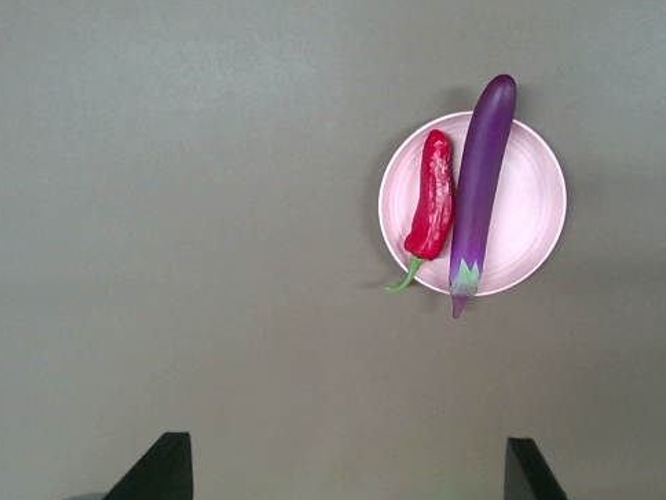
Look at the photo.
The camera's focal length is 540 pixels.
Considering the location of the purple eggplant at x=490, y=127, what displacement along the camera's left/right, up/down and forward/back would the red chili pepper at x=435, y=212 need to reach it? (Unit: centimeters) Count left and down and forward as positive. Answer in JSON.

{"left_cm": -5, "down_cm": -8, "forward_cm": -5}

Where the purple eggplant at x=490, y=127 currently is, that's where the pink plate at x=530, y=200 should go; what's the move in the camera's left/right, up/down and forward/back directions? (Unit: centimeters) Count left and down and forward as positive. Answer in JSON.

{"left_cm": 6, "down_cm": -6, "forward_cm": -8}

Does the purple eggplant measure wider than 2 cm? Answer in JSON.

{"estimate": true}

